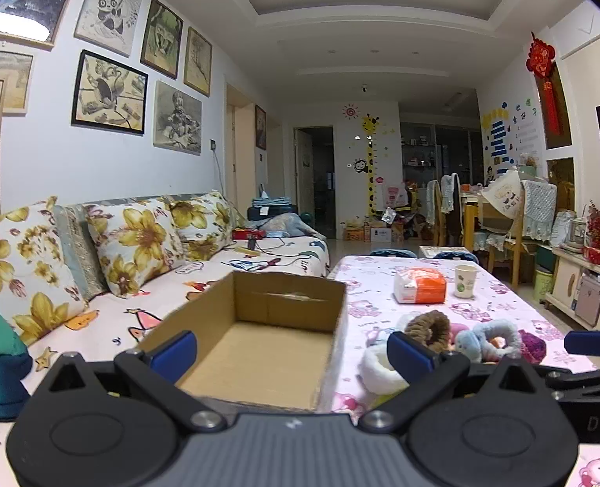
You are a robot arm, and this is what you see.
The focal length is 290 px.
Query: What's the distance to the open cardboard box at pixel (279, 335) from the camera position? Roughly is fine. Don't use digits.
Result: Forty-three centimetres.
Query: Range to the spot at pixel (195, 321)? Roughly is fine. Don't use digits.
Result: Thirty-five centimetres.
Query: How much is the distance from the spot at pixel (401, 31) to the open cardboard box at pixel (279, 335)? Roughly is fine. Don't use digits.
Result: Two hundred fifty-two centimetres.
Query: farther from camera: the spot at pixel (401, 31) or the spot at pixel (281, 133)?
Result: The spot at pixel (281, 133).
